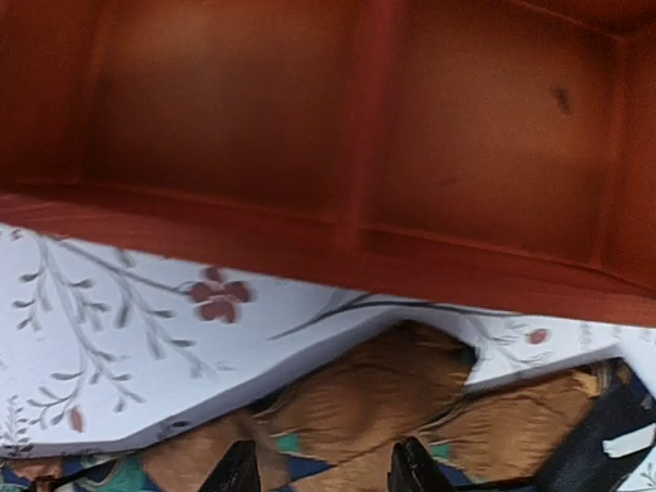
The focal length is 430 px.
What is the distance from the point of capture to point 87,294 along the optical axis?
12.6 centimetres

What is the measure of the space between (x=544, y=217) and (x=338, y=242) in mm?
79

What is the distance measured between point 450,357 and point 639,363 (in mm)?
85

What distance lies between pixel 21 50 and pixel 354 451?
0.14m

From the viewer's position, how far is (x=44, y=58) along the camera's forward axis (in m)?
0.09

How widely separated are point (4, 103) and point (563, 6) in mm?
157

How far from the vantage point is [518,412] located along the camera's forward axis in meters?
0.12

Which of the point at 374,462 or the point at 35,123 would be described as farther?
the point at 374,462

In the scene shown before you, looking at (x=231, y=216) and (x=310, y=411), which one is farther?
(x=310, y=411)

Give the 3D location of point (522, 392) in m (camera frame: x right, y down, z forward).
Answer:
(0.063, 0.048, 0.124)

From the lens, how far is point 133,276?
0.12 meters

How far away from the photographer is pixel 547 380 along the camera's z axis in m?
0.13

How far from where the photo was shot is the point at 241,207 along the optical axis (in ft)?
0.39

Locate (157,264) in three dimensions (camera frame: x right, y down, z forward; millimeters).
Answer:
(-52, 6, 124)

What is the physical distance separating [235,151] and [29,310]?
9.6 cm

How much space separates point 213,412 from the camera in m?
0.13

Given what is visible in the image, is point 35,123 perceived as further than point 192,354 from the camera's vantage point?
No

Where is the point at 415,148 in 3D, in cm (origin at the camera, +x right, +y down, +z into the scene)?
(2.5, -2.7, 11.6)

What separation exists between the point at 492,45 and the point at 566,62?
26 mm

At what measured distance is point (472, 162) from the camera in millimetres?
116

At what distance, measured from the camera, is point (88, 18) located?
0.334 ft
